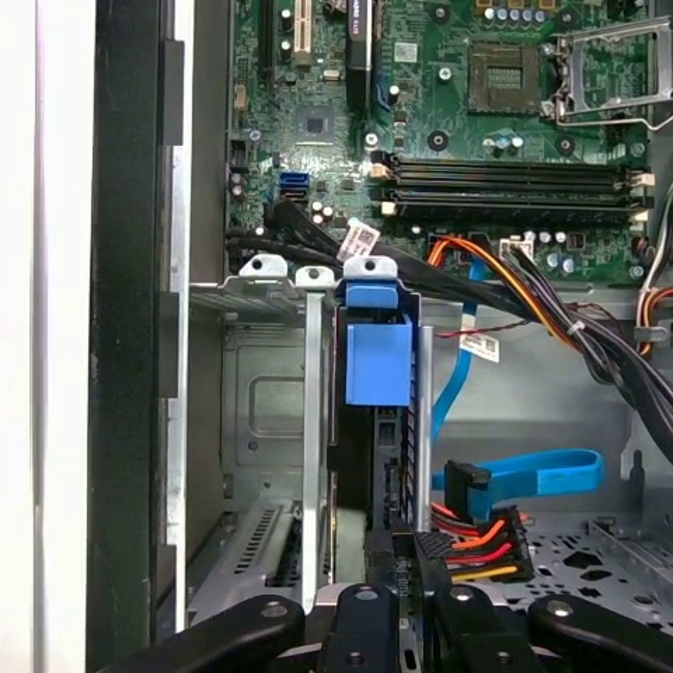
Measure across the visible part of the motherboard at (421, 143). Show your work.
Actual size: about 24.5 cm
Edges: (229, 143), (647, 143)
Size in the image = 647 - 229 = 418 px
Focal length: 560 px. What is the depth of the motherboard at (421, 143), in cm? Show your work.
Depth = focal length * actual size / size in the image = 560 * 24.5 / 418 = 32.8 cm
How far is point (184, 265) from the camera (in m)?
0.169
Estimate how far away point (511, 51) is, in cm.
32.5
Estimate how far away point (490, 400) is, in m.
0.345
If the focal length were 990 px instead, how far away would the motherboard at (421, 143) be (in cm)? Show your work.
Depth = focal length * actual size / size in the image = 990 * 24.5 / 418 = 58.0 cm
